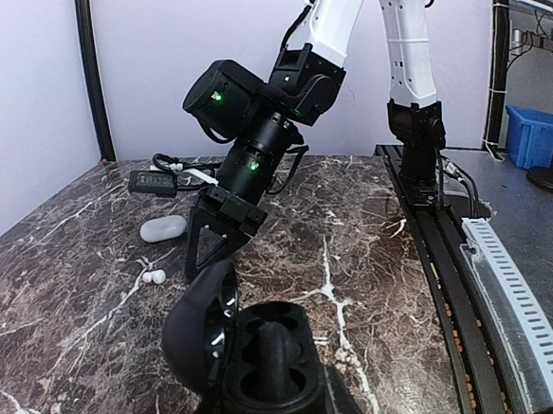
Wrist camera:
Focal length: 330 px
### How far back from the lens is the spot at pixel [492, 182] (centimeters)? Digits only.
52.8

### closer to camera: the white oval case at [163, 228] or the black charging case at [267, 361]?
black charging case

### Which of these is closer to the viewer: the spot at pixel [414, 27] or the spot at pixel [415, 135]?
spot at pixel [414, 27]

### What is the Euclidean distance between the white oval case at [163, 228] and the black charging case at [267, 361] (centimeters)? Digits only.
38.5

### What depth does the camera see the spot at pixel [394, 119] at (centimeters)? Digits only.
48.2

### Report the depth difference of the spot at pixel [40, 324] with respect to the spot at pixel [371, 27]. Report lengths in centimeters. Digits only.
-33.2

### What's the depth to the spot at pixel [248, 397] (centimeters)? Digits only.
6.2

